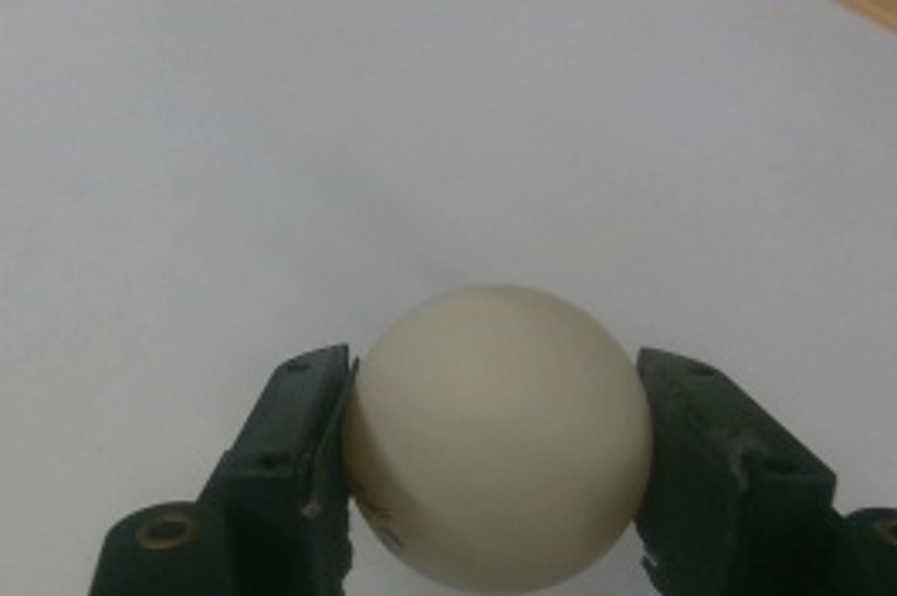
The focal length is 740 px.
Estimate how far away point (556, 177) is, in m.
0.250
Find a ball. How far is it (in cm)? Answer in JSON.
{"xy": [495, 441], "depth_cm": 7.1}
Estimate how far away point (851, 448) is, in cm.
21.2
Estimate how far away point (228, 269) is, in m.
0.237
